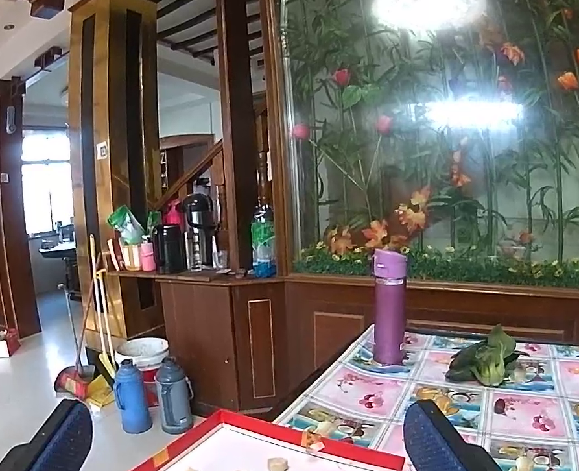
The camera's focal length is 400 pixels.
[request] What's the distance to point column 393, row 99 from the camera position?
A. 1.56 m
B. 2.99 m
[reply] A. 1.56 m
[request] What's the distance to point column 2, row 411 from the camera position?
A. 1.70 m
B. 1.01 m
[reply] A. 1.70 m
[request] What's the distance to point column 322, row 466 from the camera position?
A. 0.41 m
B. 0.90 m
[reply] A. 0.41 m
[request] What's the distance to point column 142, row 11 from the camera position?
A. 1.05 m
B. 4.59 m
C. 9.62 m
D. 2.19 m
[reply] D. 2.19 m
[request] What's the distance to point column 131, row 236 from the camera position?
A. 1.97 m
B. 3.97 m
C. 0.98 m
[reply] A. 1.97 m
